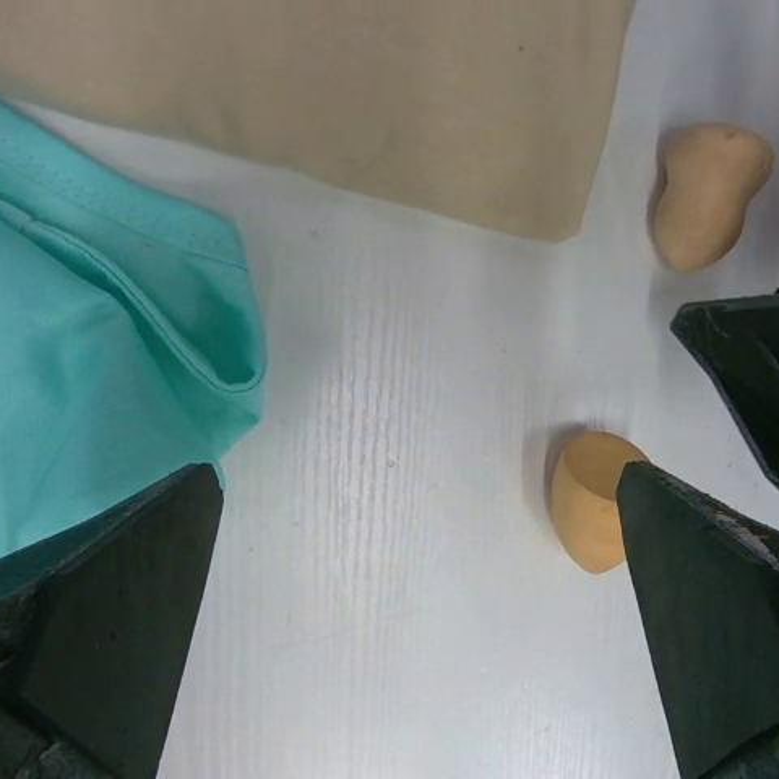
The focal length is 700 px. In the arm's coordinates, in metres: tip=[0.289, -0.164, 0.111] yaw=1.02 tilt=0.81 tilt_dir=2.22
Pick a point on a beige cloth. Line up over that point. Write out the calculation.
Beige cloth: at (432, 101)
Spot straight below the gripper: (316, 407)
Gap right in the image: about 0.037 m
Gap up in the image: about 0.100 m
Image right, in the arm's axes = (cos(yaw), sin(yaw)) = (cos(1.02), sin(1.02)) = (0.523, 0.852)
Image up, in the arm's axes = (-sin(yaw), cos(yaw)) = (-0.852, 0.523)
Move = gap right * image right + gap up * image up = 0.037 * (0.523, 0.852) + 0.100 * (-0.852, 0.523) = (-0.066, 0.084) m
New position = tip + move = (0.289, -0.164) + (-0.066, 0.084) = (0.223, -0.080) m
Length of the move = sqrt((-0.066)^2 + 0.084^2) = 0.107 m
Lined up to begin with (within 0.02 m)? 0.107 >= 0.02, so no
